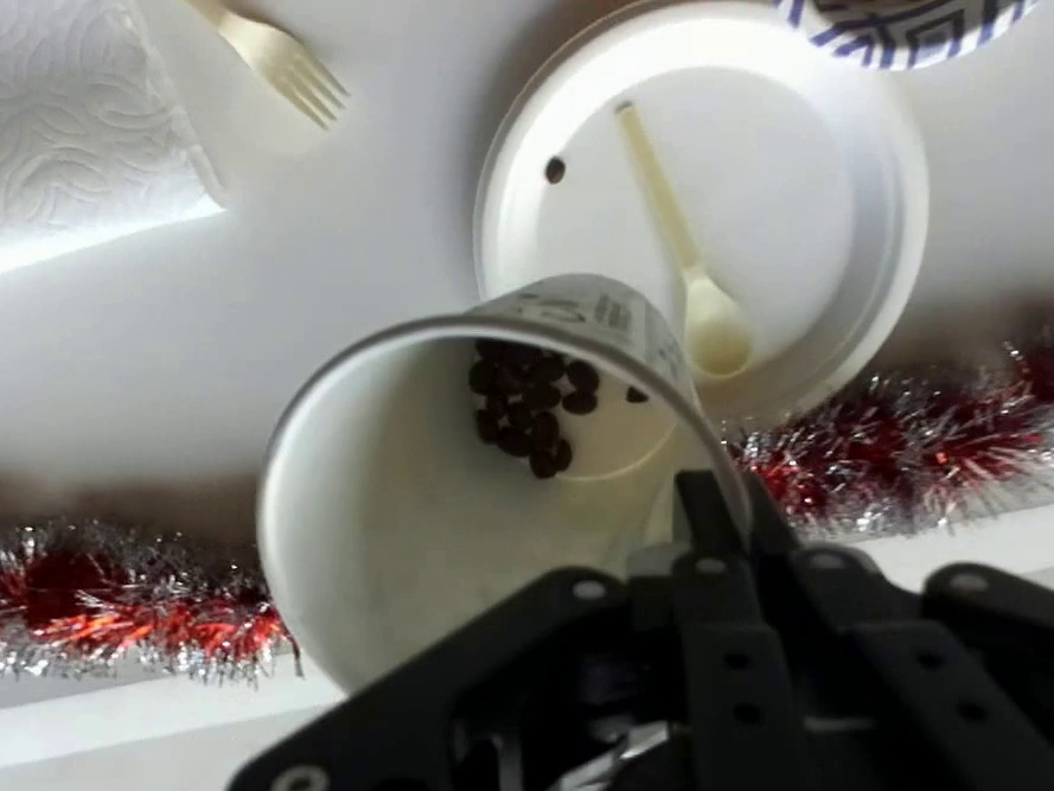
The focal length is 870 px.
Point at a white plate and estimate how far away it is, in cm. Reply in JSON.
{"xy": [783, 134], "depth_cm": 42.7}
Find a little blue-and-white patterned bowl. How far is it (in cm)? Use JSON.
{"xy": [883, 33], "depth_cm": 38.5}
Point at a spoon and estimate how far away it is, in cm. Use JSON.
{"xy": [720, 345], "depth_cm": 46.6}
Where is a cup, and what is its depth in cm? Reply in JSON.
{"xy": [414, 523], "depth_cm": 20.1}
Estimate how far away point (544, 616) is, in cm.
11.4
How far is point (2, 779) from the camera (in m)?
0.570
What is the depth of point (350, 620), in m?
0.176
